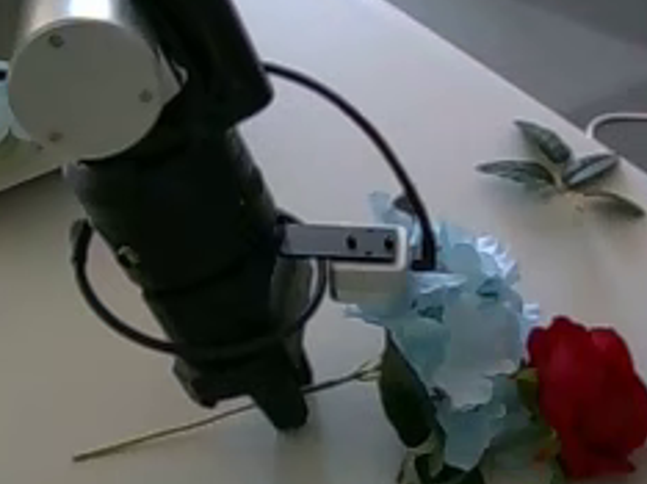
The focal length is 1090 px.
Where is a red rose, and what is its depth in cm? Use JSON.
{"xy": [598, 407], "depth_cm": 56.8}
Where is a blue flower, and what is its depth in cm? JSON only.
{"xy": [468, 333], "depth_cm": 57.0}
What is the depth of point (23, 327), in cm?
74.0
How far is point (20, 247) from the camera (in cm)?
80.9
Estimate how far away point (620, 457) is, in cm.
58.2
